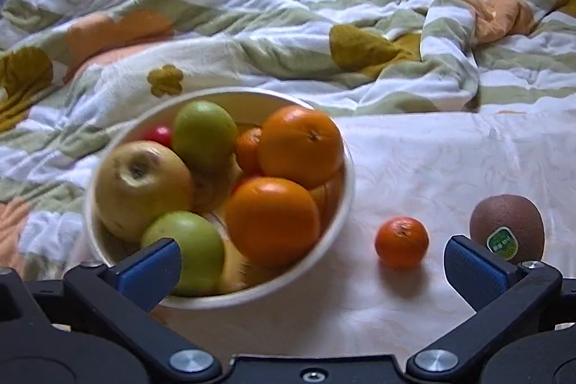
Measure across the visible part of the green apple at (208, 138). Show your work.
Actual size ≈ 4.8 cm
Edges: (172, 126), (233, 146)
Apparent size = √((233 - 172)² + (146 - 126)²) = 64 px
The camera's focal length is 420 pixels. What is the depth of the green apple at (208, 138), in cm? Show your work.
Depth = focal length · actual size / apparent size = 420 · 4.8 / 64 = 31.5 cm
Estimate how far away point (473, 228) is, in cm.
25.7
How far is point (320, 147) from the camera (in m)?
0.259
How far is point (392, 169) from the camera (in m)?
0.323
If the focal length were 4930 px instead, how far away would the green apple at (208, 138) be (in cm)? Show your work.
Depth = focal length · actual size / apparent size = 4930 · 4.8 / 64 = 369.8 cm
